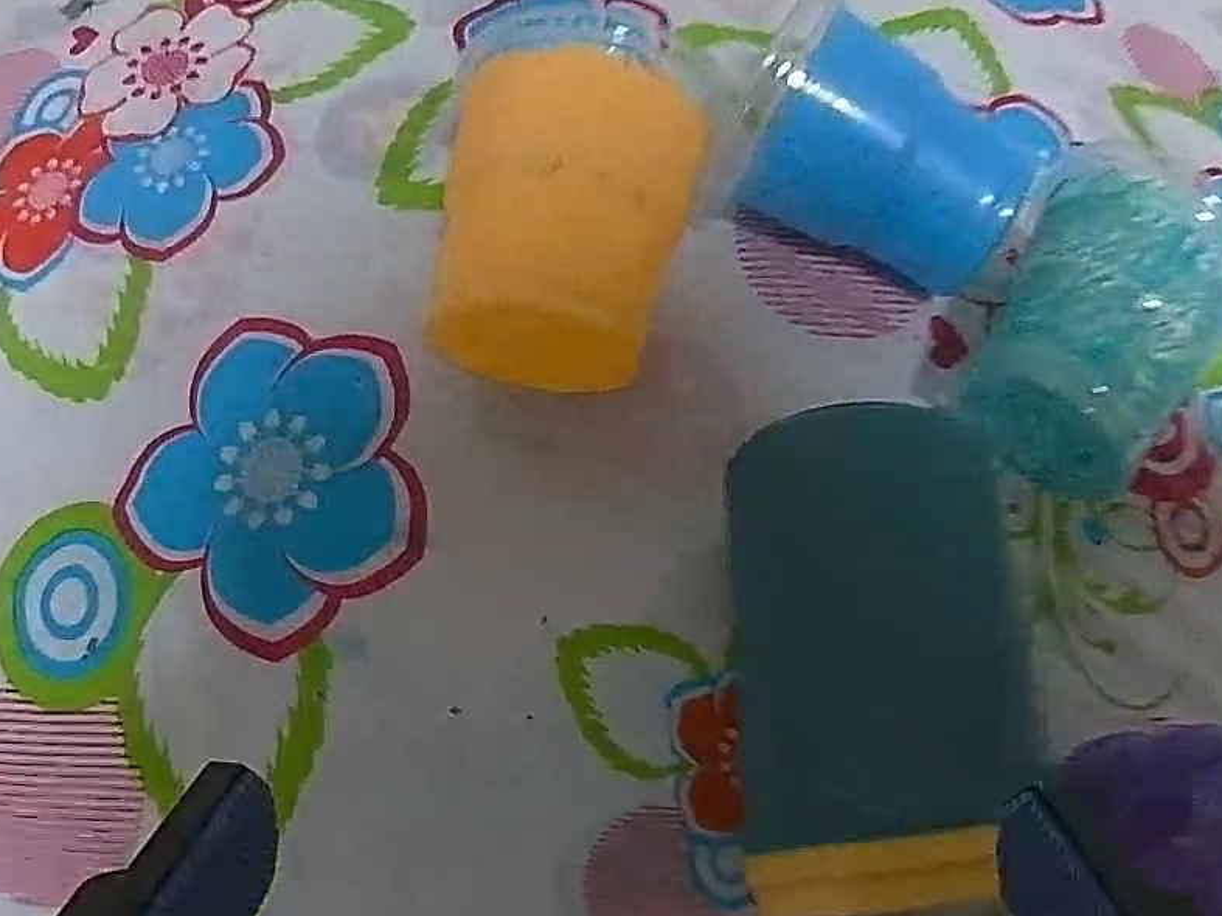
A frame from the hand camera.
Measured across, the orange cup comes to 5.8cm.
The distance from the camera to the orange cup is 21.2cm.
